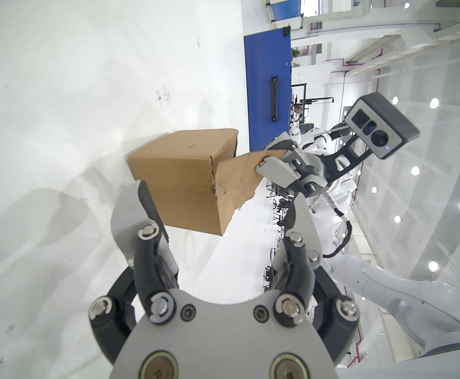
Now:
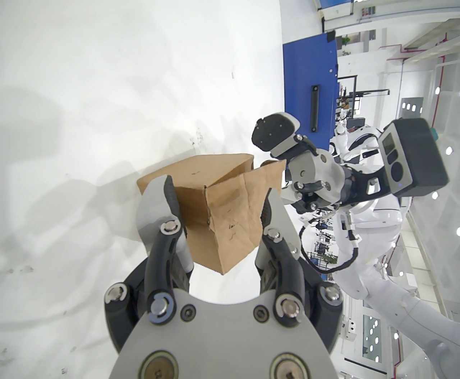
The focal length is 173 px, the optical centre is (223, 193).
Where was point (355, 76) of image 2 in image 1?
[304, 85]
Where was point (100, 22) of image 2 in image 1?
out of view
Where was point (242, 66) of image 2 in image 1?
[207, 39]
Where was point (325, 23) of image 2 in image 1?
hidden
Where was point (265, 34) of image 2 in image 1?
[228, 19]
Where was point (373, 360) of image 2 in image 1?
hidden
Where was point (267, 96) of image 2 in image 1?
[232, 79]
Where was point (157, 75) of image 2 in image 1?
[121, 13]
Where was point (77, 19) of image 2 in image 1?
out of view
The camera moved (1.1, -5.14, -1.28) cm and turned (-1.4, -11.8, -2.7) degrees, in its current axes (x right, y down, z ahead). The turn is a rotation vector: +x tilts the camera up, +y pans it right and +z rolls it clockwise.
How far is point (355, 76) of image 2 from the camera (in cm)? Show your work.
Same point in image 1: (304, 85)
Lens distortion: too large to triangulate
Depth ≈ 296.7 cm
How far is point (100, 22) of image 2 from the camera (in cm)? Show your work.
Same point in image 1: out of view, so can't triangulate
Depth ≈ 11.3 cm
